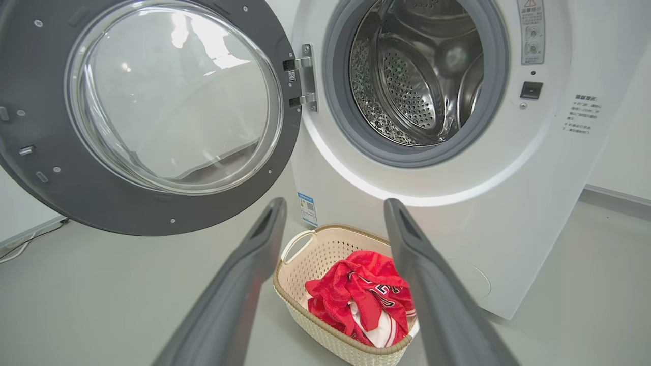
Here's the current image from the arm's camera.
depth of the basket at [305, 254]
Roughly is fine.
~22 in
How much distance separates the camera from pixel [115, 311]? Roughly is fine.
~23 in
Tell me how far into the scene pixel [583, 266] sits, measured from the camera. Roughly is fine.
~23 in
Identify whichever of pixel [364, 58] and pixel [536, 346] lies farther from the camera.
Pixel [364, 58]
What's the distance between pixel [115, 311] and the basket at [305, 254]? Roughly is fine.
~19 in
